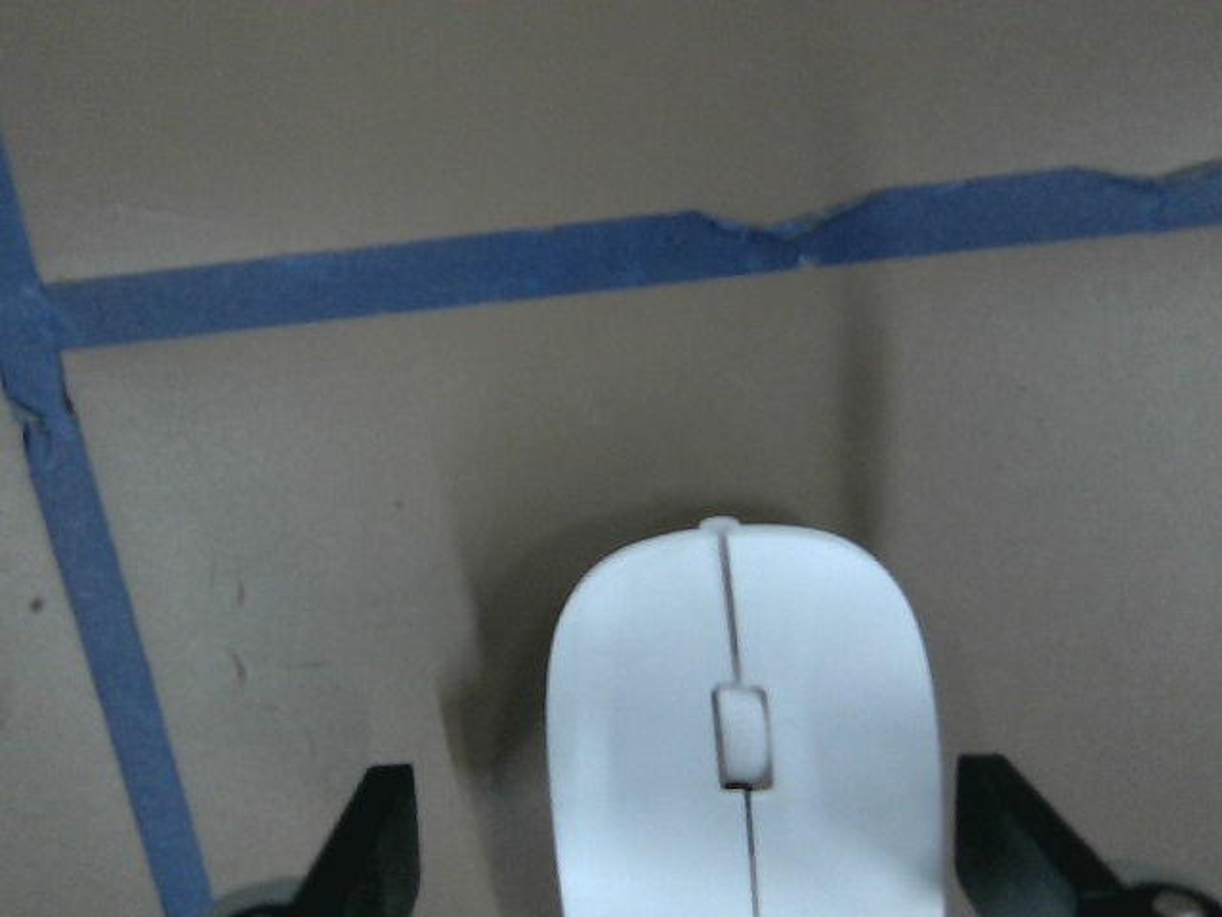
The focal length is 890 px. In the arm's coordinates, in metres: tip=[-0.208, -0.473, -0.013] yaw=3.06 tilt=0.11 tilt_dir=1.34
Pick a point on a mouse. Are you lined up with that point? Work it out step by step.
Mouse: pixel (745, 755)
Going straight down, the gripper lands at: (680, 778)
Offset right in the image: about 0.007 m
Offset up in the image: about 0.022 m
Image right, in the arm's axes = (cos(yaw), sin(yaw)) = (cos(3.06), sin(3.06)) = (-0.997, 0.082)
Image up, in the arm's axes = (-sin(yaw), cos(yaw)) = (-0.082, -0.997)
Move = offset right * image right + offset up * image up = 0.007 * (-0.997, 0.082) + 0.022 * (-0.082, -0.997) = (-0.009, -0.021) m
New position = tip + move = (-0.208, -0.473) + (-0.009, -0.021) = (-0.217, -0.494) m
Distance to move = sqrt((-0.009)^2 + (-0.021)^2) = 0.023 m
Lined up (within 0.02 m)? 0.023 >= 0.02, so no
